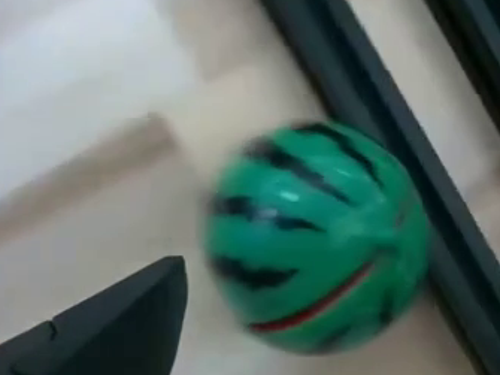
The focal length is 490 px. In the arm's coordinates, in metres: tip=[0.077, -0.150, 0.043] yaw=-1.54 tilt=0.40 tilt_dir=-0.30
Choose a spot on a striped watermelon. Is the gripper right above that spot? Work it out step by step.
Striped watermelon: at (317, 226)
Spot straight below the gripper: (355, 275)
Gap right in the picture ≈ -0.010 m
Gap up in the picture ≈ 0.011 m
Picture right, in the arm's axes = (cos(yaw), sin(yaw)) = (cos(-1.54), sin(-1.54)) = (0.031, -1.000)
Picture up, in the arm's axes = (-sin(yaw), cos(yaw)) = (1.000, 0.031)
Move = gap right * picture right + gap up * picture up = -0.010 * (0.031, -1.000) + 0.011 * (1.000, 0.031) = (0.011, 0.010) m
New position = tip + move = (0.077, -0.150) + (0.011, 0.010) = (0.088, -0.140) m
Length of the move = sqrt(0.011^2 + 0.010^2) = 0.015 m
Lined up (within 0.02 m)? 0.015 < 0.02, so yes
